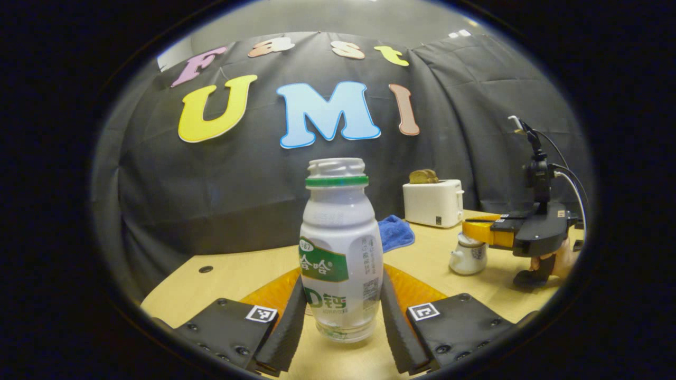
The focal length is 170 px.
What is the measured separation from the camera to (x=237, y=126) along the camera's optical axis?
46.0 cm

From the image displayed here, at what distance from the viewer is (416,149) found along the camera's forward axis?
0.694 m

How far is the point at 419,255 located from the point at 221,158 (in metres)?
0.669

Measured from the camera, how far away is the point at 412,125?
2.244 ft

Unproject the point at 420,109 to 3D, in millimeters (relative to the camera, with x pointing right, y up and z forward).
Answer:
(448, 505, 713)

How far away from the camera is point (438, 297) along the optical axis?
6.8 centimetres

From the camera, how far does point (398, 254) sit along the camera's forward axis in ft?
1.233

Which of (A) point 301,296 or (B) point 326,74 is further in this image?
(B) point 326,74

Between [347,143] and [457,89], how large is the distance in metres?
0.892

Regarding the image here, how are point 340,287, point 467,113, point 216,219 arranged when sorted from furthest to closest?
1. point 467,113
2. point 216,219
3. point 340,287

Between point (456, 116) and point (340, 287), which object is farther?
point (456, 116)

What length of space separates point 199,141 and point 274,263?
53.6cm

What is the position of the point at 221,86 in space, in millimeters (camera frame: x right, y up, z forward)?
(-487, 501, 427)

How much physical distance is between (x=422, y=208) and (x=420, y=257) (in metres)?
0.239

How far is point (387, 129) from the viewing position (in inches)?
25.15

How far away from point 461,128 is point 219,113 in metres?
1.169

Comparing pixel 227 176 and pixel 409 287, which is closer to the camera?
pixel 409 287

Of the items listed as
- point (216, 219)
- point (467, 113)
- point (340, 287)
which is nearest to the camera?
point (340, 287)

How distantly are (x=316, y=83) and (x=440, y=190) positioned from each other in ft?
2.128

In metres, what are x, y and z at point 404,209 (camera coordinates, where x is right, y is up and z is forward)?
(0.267, -0.077, 0.620)

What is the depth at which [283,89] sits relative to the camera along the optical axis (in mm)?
502

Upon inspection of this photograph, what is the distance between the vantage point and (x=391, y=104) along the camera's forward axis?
2.135ft

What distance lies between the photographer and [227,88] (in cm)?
43.6
